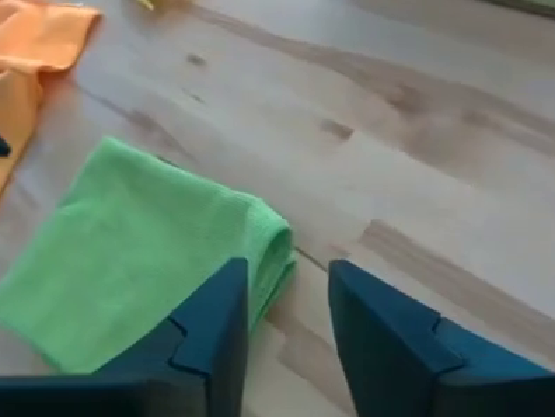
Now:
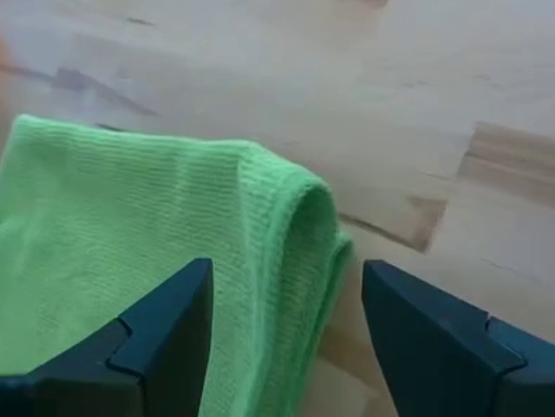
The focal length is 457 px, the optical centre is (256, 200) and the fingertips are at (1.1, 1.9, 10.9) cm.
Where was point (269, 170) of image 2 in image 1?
[265, 215]
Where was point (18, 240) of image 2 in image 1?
[87, 216]
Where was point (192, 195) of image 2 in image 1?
[217, 217]
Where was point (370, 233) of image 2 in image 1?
[306, 259]
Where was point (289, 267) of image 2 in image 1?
[262, 269]
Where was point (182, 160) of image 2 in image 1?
[216, 196]
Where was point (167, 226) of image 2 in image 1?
[198, 230]
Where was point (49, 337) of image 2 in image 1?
[100, 276]
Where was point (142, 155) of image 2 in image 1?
[191, 186]
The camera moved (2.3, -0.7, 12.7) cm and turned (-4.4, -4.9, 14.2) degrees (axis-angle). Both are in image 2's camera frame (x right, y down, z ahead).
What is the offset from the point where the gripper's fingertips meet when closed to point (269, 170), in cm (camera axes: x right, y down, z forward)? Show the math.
Same point in image 1: (265, 215)
Lens distortion: small
Corrected for the turn = (265, 215) rotated by (4.4, 4.9, -14.2) degrees = (303, 173)
Shift in x = 303 - 269 = 34 px
Pixels from centre = 303 - 256 = 47 px
Depth = (focal length × move right - pixels from centre × move ahead) / shift = (457 × 2.3 - 47 × 12.7) / 34 = (1051.1 - 596.9) / 34 = 454.2 / 34 = 13.4 cm
Right of the camera = (x - centre x) × depth / focal length = (269 - 256) × 13.4 / 457 = 0.4 cm
Down from the camera = (y - centre y) × depth / focal length = (170 - 200) × 13.4 / 457 = -0.9 cm
From the fingertips = (right, down, depth) - fingertips = (0.4, -0.9, 13.4) - (1.1, 1.9, 10.9) = (-0.7, -2.8, 2.5) cm
Would the fingertips close on that exact spot? no
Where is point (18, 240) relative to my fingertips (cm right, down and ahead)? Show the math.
Same point in image 1: (87, 216)
Lens distortion: small
Corrected for the turn = (87, 216) rotated by (4.4, 4.9, -14.2) degrees = (135, 216)
Shift in x = 135 - 18 = 117 px
Pixels from centre = 135 - 256 = -121 px
Depth = (focal length × move right - pixels from centre × move ahead) / shift = (457 × 2.3 - (-121) × 12.7) / 117 = (1051.1 - (-1536.7)) / 117 = 2587.8 / 117 = 22.1 cm
Right of the camera = (x - centre x) × depth / focal length = (18 - 256) × 22.1 / 457 = -11.5 cm
Down from the camera = (y - centre y) × depth / focal length = (240 - 200) × 22.1 / 457 = 1.9 cm
From the fingertips = (right, down, depth) - fingertips = (-11.5, 1.9, 22.1) - (1.1, 1.9, 10.9) = (-12.6, 0.0, 11.2) cm
Would the fingertips close on that exact spot? no
